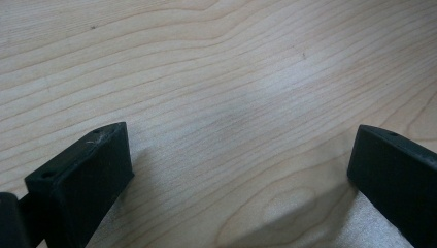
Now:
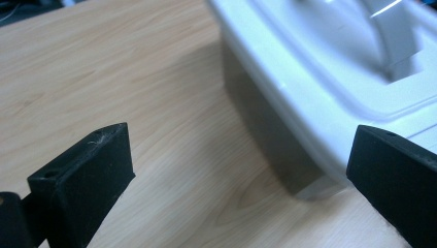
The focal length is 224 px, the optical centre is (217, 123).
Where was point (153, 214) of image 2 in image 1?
[265, 98]
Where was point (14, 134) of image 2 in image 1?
out of view
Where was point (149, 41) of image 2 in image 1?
out of view
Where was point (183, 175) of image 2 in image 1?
[324, 46]
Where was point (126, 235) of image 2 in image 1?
[211, 122]
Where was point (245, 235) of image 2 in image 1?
out of view
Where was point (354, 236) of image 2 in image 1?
out of view
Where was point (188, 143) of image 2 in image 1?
[329, 0]
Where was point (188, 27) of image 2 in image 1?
out of view
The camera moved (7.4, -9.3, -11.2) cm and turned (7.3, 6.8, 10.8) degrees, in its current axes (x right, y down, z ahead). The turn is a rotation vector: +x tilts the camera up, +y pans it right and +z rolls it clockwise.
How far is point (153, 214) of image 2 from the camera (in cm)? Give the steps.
Same point in image 1: (265, 98)
Lens distortion: small
Without the rotation = (265, 98) rotated by (-7.3, -6.8, -10.8) degrees = (235, 121)
Parallax in y = 121 - 214 = -93 px
Pixels from centre = 121 - 123 = -2 px
Depth = (focal length * move down - pixels from centre * move ahead) / parallax = (224 * (-9.3) - (-2) * (-11.2)) / (-93) = (-2083.2 - 22.4) / (-93) = -2105.6 / (-93) = 22.6 cm
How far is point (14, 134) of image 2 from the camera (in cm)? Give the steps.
Same point in image 1: out of view, so can't triangulate
Depth ≈ 27.1 cm
